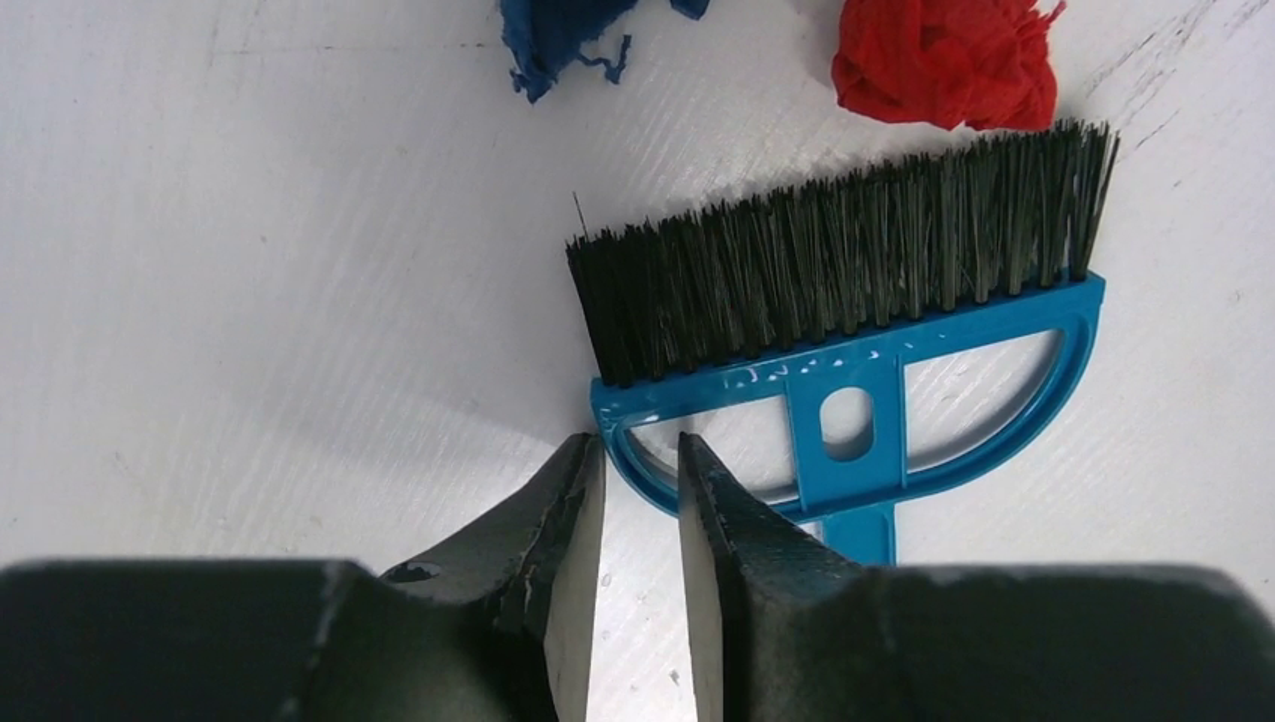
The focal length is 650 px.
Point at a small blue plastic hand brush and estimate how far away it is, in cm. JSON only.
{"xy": [781, 294], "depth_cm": 13.3}
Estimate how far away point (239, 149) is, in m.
0.111
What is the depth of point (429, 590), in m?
0.064
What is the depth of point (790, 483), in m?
0.165
